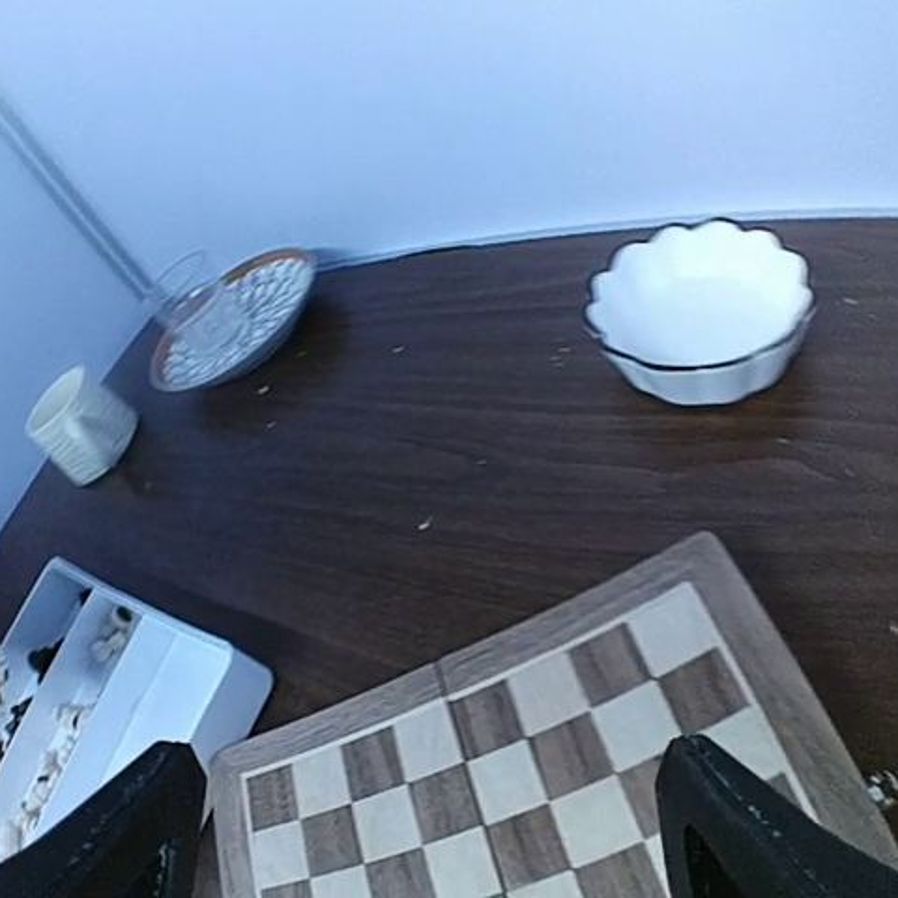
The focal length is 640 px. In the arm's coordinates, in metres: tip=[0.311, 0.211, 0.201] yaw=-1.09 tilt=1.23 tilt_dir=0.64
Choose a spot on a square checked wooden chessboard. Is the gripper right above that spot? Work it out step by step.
Square checked wooden chessboard: at (506, 784)
Going straight down, the gripper lands at: (615, 863)
Offset right in the image ~ -0.041 m
Offset up in the image ~ 0.041 m
Image right, in the arm's axes = (cos(yaw), sin(yaw)) = (cos(-1.09), sin(-1.09)) = (0.462, -0.887)
Image up, in the arm's axes = (-sin(yaw), cos(yaw)) = (0.887, 0.462)
Move = offset right * image right + offset up * image up = -0.041 * (0.462, -0.887) + 0.041 * (0.887, 0.462) = (0.017, 0.055) m
Goal = tip + move = (0.311, 0.211) + (0.017, 0.055) = (0.328, 0.266) m
Distance to move = sqrt(0.017**2 + 0.055**2) = 0.058 m
Lined up (within 0.02 m)? 0.058 >= 0.02, so no
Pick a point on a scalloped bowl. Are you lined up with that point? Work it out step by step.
Scalloped bowl: at (700, 313)
Going straight down, the gripper lands at: (615, 863)
Offset right in the image ~ 0.116 m
Offset up in the image ~ 0.297 m
Image right, in the arm's axes = (cos(yaw), sin(yaw)) = (cos(-1.09), sin(-1.09)) = (0.462, -0.887)
Image up, in the arm's axes = (-sin(yaw), cos(yaw)) = (0.887, 0.462)
Move = offset right * image right + offset up * image up = 0.116 * (0.462, -0.887) + 0.297 * (0.887, 0.462) = (0.317, 0.034) m
Goal = tip + move = (0.311, 0.211) + (0.317, 0.034) = (0.628, 0.245) m
Distance to move = sqrt(0.317**2 + 0.034**2) = 0.319 m
Lined up (within 0.02 m)? 0.319 >= 0.02, so no
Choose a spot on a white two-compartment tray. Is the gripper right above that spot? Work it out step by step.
White two-compartment tray: at (180, 683)
Going straight down, the gripper lands at: (615, 863)
Offset right in the image ~ -0.263 m
Offset up in the image ~ 0.131 m
Image right, in the arm's axes = (cos(yaw), sin(yaw)) = (cos(-1.09), sin(-1.09)) = (0.462, -0.887)
Image up, in the arm's axes = (-sin(yaw), cos(yaw)) = (0.887, 0.462)
Move = offset right * image right + offset up * image up = -0.263 * (0.462, -0.887) + 0.131 * (0.887, 0.462) = (-0.005, 0.294) m
Goal = tip + move = (0.311, 0.211) + (-0.005, 0.294) = (0.306, 0.505) m
Distance to move = sqrt((-0.005)**2 + 0.294**2) = 0.294 m
Lined up (within 0.02 m)? 0.294 >= 0.02, so no
